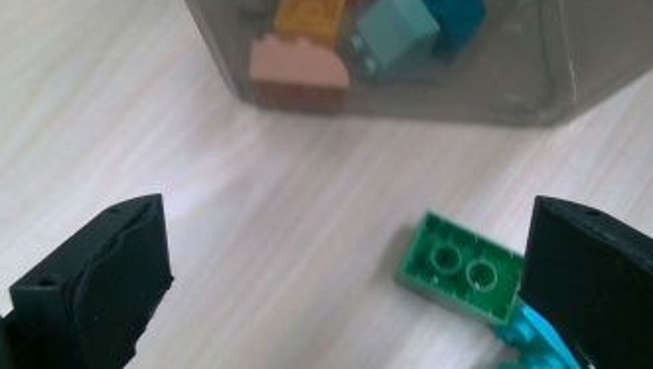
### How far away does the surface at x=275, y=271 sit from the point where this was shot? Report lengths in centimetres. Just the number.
21

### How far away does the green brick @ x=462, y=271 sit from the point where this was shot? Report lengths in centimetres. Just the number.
19

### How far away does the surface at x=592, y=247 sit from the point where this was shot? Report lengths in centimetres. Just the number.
8

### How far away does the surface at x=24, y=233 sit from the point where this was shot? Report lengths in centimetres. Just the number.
21

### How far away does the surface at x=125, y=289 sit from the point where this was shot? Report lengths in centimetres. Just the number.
7

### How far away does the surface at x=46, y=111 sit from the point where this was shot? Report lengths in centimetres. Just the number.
23

